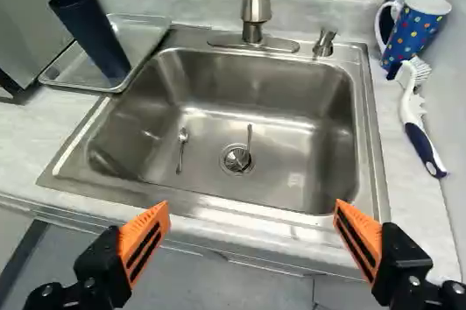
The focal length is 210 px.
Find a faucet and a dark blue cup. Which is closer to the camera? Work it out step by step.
Faucet: pixel (256, 1), depth ≈ 32.7 cm
Dark blue cup: pixel (77, 7), depth ≈ 38.2 cm
Comparison: 32.7 < 38.2
Answer: faucet
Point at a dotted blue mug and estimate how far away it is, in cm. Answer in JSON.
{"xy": [423, 13], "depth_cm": 39.0}
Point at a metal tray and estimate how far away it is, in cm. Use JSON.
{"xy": [139, 33], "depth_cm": 63.4}
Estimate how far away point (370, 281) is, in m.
0.127
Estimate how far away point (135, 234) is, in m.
0.134
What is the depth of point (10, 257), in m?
1.039
